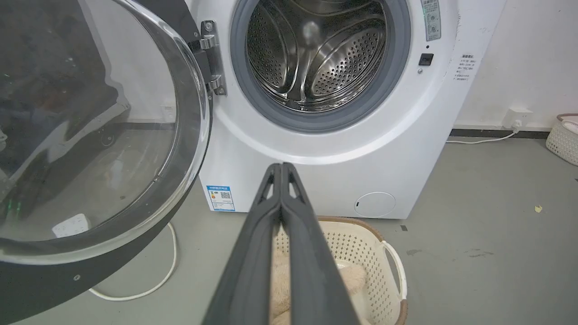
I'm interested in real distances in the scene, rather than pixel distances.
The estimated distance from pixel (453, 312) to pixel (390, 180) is thirteen inches.
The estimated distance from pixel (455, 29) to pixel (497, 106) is thirty-six inches.
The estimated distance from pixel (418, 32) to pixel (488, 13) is four inches.
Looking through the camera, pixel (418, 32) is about fifteen inches away.
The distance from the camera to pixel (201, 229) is twenty-seven inches.
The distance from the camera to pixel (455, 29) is fifteen inches.
